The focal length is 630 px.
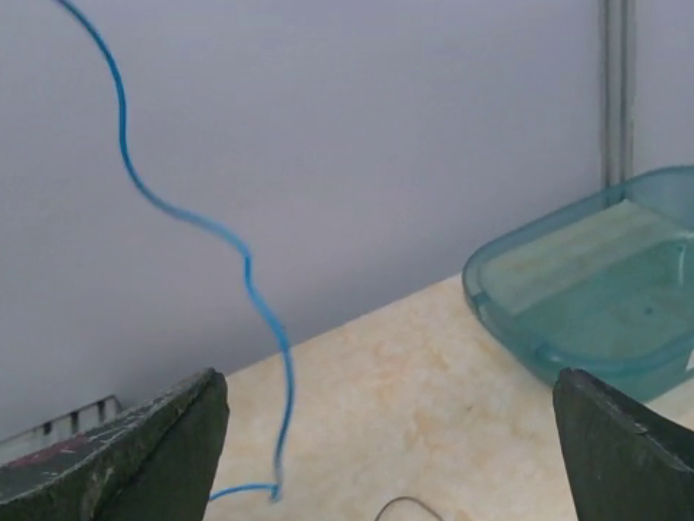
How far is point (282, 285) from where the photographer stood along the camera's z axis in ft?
2.507

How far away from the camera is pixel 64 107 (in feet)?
2.003

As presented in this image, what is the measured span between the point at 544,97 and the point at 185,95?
0.440 meters

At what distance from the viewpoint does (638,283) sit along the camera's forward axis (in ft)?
2.236

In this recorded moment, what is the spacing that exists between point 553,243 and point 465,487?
14.98 inches

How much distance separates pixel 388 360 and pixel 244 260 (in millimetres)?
202

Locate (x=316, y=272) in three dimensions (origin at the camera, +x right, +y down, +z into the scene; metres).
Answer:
(-0.035, 0.015, 0.773)

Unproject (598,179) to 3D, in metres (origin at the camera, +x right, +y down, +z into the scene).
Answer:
(0.364, -0.117, 0.879)

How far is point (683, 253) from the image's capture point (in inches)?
27.93

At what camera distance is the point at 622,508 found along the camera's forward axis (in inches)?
3.92

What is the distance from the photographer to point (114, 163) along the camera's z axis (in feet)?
2.113

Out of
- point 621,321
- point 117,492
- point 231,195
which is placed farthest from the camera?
point 231,195

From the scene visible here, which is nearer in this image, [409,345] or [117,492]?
[117,492]

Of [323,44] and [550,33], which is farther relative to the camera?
[550,33]

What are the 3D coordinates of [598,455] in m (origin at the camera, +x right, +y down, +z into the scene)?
(0.048, 0.037, 0.112)

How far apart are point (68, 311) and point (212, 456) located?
60.5 centimetres

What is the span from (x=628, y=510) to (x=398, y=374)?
56.5 centimetres

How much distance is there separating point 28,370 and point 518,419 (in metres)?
0.517

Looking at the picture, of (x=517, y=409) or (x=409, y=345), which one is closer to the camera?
(x=517, y=409)

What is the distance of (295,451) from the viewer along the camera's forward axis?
60.1 cm

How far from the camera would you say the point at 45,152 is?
0.619 m

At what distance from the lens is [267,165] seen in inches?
27.53

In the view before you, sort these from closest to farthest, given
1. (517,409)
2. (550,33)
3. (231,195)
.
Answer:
(517,409) → (231,195) → (550,33)
